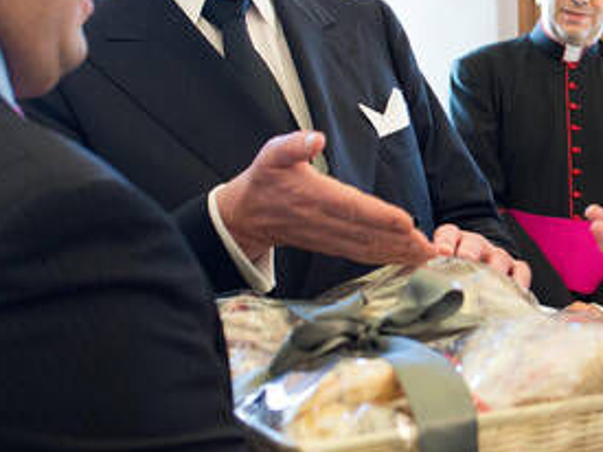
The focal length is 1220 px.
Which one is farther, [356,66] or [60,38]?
[356,66]

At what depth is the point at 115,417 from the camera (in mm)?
934

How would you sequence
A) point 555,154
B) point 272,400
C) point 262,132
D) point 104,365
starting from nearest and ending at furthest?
point 104,365, point 272,400, point 262,132, point 555,154

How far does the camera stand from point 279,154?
1475mm

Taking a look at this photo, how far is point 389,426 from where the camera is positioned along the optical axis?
102 cm

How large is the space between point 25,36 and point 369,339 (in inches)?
16.3

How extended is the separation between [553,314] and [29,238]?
0.62m

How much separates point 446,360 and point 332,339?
0.14 meters

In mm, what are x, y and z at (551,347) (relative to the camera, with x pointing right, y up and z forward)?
(225, -111, 1094)

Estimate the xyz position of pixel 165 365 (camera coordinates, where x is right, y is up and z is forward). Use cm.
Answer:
(-10, -10, 96)

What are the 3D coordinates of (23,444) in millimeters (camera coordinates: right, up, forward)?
(-190, -151, 910)

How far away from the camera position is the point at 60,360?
92cm

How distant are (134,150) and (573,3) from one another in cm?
308

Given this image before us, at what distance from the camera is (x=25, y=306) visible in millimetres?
908

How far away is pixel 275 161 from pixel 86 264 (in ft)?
1.92

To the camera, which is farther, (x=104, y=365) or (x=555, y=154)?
(x=555, y=154)

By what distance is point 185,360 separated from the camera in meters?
0.98

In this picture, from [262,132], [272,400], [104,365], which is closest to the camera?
[104,365]

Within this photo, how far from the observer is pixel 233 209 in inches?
62.3

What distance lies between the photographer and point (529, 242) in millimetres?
4414

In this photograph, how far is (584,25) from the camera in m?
4.57

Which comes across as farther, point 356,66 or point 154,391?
point 356,66

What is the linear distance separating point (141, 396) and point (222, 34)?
109cm
